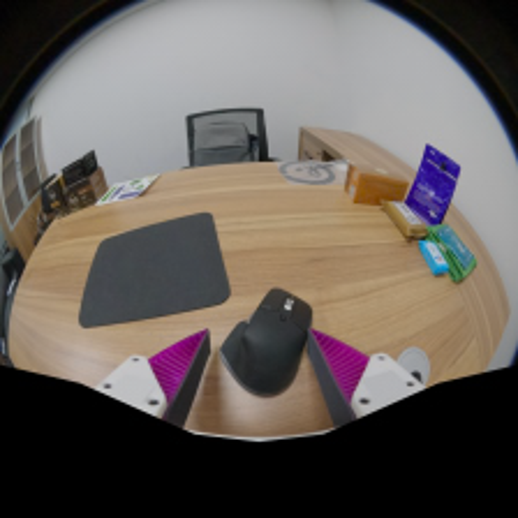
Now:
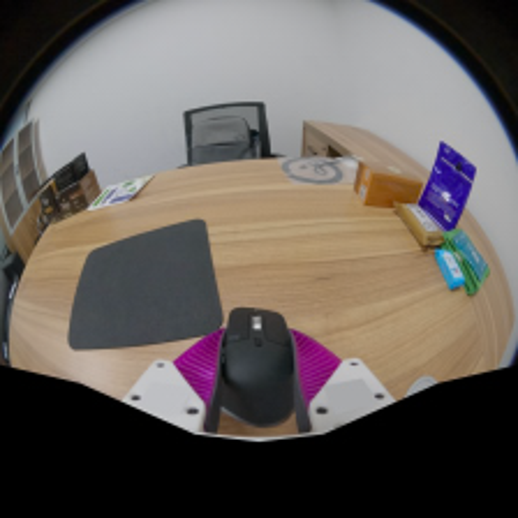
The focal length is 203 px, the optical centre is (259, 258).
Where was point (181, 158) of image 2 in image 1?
[183, 160]
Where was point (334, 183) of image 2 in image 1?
[326, 184]
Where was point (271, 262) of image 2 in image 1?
[271, 247]
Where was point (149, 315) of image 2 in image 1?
[163, 291]
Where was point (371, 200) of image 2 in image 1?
[359, 198]
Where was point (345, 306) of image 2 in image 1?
[335, 283]
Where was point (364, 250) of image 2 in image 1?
[351, 239]
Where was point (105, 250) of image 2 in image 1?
[117, 239]
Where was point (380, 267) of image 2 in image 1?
[366, 253]
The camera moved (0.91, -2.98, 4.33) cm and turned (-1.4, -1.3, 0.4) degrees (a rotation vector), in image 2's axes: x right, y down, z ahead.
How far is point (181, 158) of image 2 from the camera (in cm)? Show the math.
In image 1: (183, 160)
Lens distortion: too large to triangulate
Estimated depth ≈ 149.4 cm
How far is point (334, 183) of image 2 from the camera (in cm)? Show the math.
In image 1: (326, 184)
Lens distortion: too large to triangulate
Estimated depth ≈ 42.6 cm
